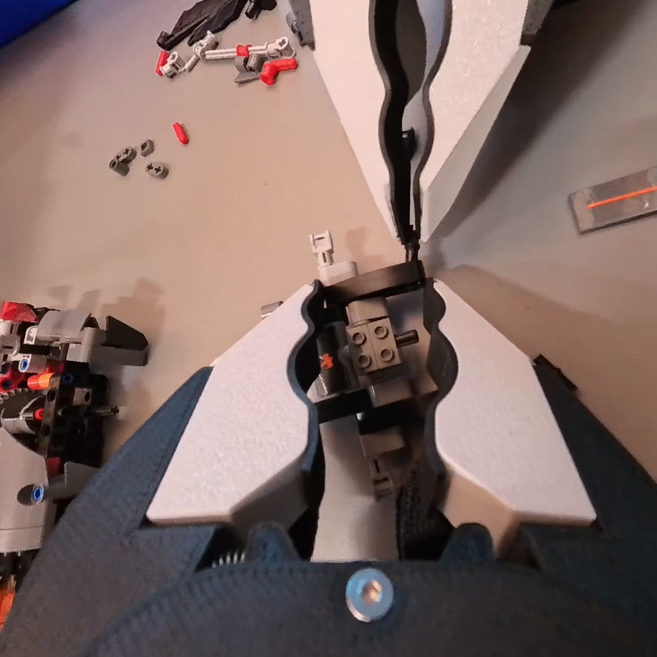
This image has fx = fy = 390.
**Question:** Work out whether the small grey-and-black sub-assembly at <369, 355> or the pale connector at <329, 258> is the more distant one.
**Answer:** The pale connector.

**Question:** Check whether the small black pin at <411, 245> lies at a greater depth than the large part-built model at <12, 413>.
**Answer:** No.

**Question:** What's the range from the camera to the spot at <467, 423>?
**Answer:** Approximately 8 cm.

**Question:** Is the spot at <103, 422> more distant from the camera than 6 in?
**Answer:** Yes.

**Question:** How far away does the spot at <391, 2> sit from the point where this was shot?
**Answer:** Approximately 11 cm.

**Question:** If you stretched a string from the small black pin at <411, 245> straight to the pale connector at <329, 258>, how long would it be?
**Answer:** Approximately 3 cm.

